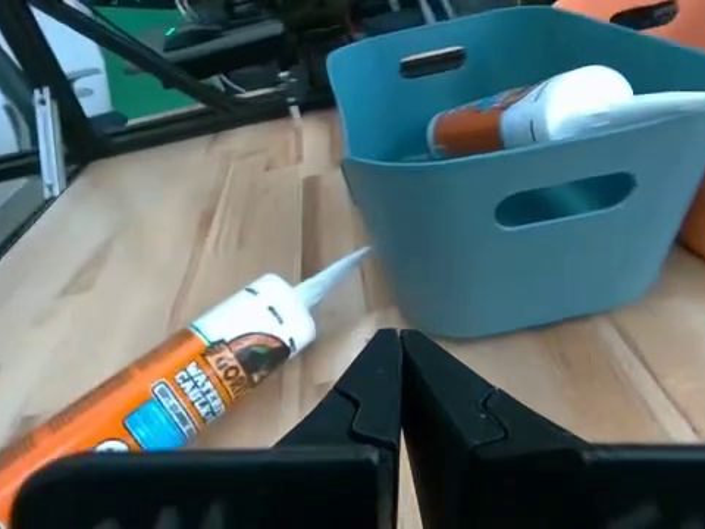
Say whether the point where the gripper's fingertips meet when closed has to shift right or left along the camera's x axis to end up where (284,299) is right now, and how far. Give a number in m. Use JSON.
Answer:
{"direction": "left", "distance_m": 0.050}

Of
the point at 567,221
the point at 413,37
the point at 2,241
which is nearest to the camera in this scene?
the point at 567,221

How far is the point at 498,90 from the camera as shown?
1.421ft

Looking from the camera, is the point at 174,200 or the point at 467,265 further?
the point at 174,200

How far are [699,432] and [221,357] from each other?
8.61 inches

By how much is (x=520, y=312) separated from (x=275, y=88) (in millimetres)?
583

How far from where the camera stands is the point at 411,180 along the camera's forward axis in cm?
19.1

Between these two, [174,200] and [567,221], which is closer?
[567,221]

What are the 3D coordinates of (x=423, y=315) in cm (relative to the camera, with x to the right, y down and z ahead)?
(3.9, 2.7, 25.9)

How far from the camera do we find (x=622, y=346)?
24.3 centimetres

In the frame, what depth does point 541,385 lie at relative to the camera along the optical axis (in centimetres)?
23.5

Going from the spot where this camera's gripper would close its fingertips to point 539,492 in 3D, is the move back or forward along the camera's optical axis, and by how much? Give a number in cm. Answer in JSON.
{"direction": "back", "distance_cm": 6.7}

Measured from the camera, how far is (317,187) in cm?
48.3

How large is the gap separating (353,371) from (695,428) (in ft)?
0.645

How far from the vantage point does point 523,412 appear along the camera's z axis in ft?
0.216

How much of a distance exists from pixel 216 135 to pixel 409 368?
2.249ft

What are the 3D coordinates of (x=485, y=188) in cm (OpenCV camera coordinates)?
(5.3, -3.0, 18.9)

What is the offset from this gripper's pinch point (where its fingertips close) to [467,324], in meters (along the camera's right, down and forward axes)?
(0.048, 0.013, 0.143)

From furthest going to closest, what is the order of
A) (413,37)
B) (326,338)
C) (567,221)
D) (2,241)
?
1. (2,241)
2. (413,37)
3. (326,338)
4. (567,221)

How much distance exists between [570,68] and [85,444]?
1.249ft

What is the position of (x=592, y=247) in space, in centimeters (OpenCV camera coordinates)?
(11.2, -0.8, 21.9)

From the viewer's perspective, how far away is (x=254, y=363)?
246mm

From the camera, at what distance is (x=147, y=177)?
2.013 feet

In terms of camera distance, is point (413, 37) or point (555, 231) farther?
point (413, 37)

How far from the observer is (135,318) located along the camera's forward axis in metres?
0.357

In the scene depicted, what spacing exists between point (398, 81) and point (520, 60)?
0.107 meters

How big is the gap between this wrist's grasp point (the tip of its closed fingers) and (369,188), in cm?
11.2
